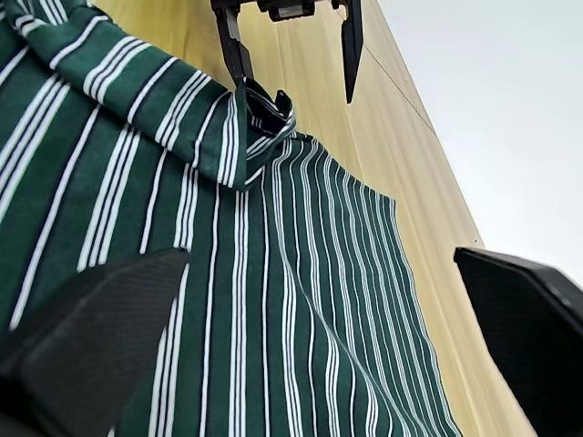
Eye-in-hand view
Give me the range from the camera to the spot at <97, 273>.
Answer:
63 mm.
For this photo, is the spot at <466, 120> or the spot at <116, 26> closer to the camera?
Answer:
The spot at <116, 26>.
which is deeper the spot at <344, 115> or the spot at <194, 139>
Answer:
The spot at <344, 115>.
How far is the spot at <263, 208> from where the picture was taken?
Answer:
221 mm.
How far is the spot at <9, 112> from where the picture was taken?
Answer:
125 mm.
